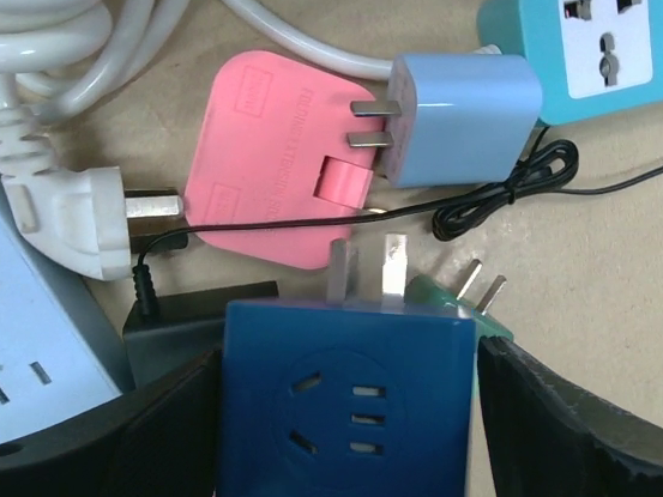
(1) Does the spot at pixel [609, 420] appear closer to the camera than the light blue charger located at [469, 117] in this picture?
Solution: Yes
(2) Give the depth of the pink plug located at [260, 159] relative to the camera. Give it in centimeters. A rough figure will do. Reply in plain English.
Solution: The z-distance from the camera to the pink plug located at [260, 159] is 17 centimeters.
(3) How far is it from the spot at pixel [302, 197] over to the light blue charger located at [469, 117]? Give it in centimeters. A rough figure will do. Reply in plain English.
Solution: As the crow flies, the spot at pixel [302, 197] to the light blue charger located at [469, 117] is 6 centimeters.
